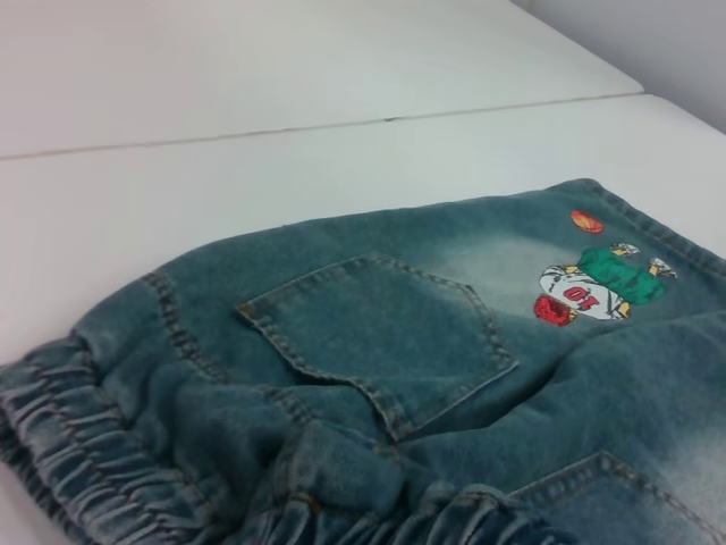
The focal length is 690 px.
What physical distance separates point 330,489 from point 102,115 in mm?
326

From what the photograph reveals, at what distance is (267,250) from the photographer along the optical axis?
1.295 feet

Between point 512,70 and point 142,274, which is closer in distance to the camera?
point 142,274

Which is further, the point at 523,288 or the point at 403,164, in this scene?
the point at 403,164

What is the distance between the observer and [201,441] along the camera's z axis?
290mm

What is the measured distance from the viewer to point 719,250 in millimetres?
604

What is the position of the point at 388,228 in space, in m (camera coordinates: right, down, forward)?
(0.022, -0.032, 0.462)

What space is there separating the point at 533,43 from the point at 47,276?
0.76 metres

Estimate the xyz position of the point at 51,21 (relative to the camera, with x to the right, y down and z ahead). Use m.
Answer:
(-0.245, -0.206, 0.563)

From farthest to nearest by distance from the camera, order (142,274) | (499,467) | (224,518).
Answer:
(142,274), (499,467), (224,518)

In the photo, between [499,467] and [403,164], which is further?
[403,164]

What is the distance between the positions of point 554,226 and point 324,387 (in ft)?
0.96

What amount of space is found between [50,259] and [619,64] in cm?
87.7

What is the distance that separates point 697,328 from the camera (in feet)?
1.50

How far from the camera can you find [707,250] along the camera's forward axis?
0.57m

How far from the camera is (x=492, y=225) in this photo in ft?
1.70

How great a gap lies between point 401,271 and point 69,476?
0.747 feet

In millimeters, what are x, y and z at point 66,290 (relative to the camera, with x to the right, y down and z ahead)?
(-143, 7, 346)

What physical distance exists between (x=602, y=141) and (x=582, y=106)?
0.08 metres

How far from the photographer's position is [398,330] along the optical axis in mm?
386

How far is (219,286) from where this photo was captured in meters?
0.36

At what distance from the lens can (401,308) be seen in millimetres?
402

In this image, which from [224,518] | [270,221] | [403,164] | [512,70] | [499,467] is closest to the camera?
[224,518]
